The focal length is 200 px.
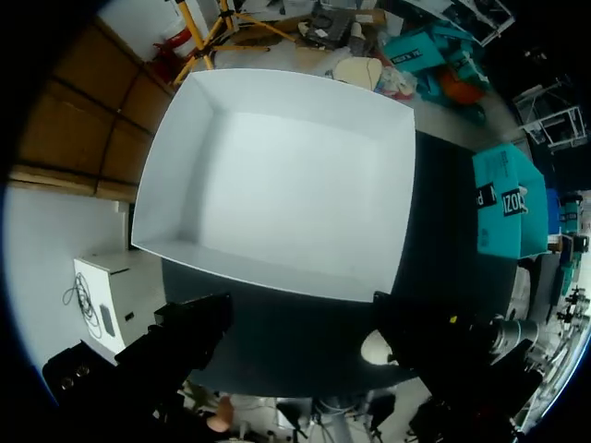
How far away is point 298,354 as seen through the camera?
14.17 inches

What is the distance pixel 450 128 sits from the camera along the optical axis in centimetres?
111.9

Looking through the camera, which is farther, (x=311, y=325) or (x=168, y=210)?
(x=311, y=325)

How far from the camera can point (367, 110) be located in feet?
0.883

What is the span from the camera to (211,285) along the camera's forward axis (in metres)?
0.350

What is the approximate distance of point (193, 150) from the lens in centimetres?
32.2

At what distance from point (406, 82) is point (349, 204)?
1.484 m

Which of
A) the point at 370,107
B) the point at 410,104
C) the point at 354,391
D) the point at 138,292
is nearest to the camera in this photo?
the point at 370,107

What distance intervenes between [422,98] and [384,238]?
1.606 metres

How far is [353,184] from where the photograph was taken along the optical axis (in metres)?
0.360

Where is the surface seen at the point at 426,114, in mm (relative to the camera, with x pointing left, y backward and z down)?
(-977, -1103, -881)

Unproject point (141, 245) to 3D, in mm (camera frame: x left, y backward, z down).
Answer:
(238, -219, 26)

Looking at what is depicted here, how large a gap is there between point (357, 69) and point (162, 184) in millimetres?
1364

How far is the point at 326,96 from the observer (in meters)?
0.261

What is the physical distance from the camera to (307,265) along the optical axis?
35.8cm

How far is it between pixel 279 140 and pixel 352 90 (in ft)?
0.567

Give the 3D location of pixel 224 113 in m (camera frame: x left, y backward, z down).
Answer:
(0.165, -0.345, -0.247)

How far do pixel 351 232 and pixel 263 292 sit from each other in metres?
0.203

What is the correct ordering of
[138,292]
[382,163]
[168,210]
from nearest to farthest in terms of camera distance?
[168,210], [382,163], [138,292]

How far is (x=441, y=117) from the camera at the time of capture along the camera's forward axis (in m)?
1.109

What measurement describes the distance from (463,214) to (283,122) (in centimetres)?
49.1

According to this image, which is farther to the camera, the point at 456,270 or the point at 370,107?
the point at 456,270
